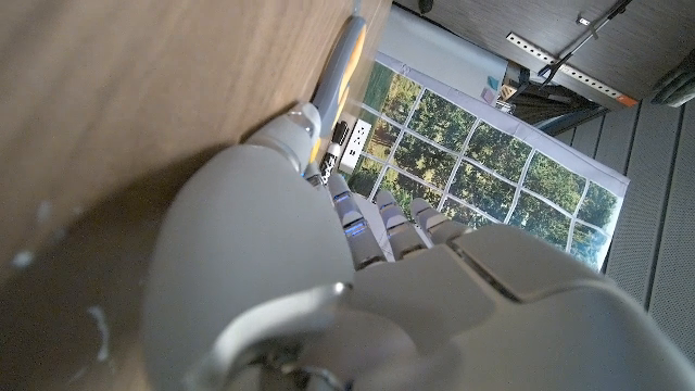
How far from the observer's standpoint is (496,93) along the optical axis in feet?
5.304

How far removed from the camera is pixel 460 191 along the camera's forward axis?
75.1 centimetres

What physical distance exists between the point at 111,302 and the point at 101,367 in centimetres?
2.1

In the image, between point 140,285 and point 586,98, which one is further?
point 586,98

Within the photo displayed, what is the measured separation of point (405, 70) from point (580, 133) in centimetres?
191.3

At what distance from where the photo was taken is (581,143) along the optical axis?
1787 mm

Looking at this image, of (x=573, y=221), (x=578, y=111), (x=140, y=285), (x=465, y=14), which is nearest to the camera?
(x=140, y=285)

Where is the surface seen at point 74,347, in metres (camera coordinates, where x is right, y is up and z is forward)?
(-0.058, -0.029, 0.053)

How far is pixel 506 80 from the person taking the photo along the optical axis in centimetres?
166.7

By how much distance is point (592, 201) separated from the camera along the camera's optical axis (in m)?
0.766

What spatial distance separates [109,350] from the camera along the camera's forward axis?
6.4 centimetres

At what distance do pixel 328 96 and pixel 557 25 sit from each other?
1.817m

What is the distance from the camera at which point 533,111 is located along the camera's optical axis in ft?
6.076

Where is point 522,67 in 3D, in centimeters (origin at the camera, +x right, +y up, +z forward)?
(125.2, 84.7, 167.5)

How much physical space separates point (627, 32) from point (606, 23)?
0.372 ft

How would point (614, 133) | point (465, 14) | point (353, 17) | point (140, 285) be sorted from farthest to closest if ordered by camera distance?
point (614, 133)
point (465, 14)
point (353, 17)
point (140, 285)

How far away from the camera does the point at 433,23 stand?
163.8cm

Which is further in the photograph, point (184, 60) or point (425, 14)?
point (425, 14)

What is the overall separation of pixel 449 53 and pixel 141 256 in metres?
1.975

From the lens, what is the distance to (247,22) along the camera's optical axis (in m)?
0.065

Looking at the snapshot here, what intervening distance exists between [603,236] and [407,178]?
62.0 centimetres

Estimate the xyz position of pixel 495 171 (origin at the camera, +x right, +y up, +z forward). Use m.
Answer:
(0.485, 0.087, 0.764)

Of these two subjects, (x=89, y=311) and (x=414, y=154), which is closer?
(x=89, y=311)
